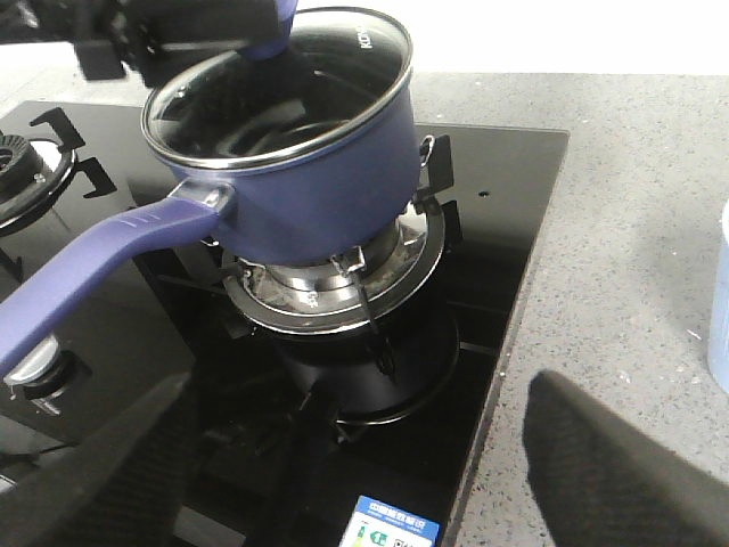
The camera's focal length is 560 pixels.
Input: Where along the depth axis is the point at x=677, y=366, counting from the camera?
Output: 31.9 cm.
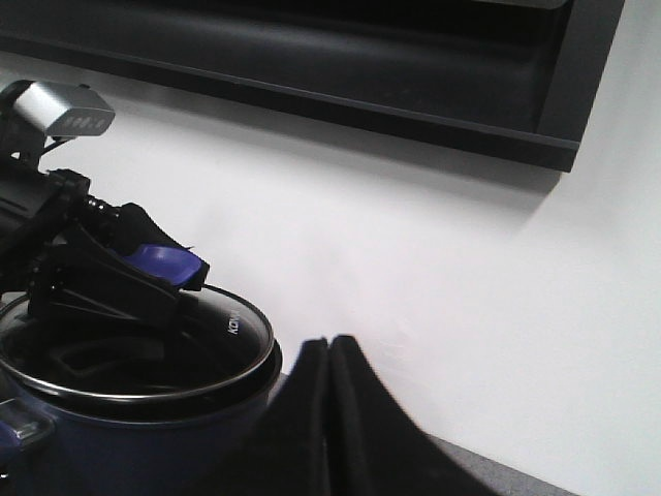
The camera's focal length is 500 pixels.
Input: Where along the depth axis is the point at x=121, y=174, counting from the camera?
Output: 65.3 cm.
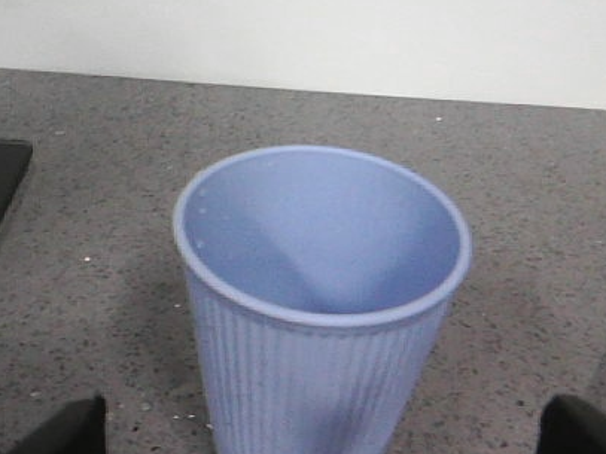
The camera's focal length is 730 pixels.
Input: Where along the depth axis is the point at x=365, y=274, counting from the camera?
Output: 24.2 cm.
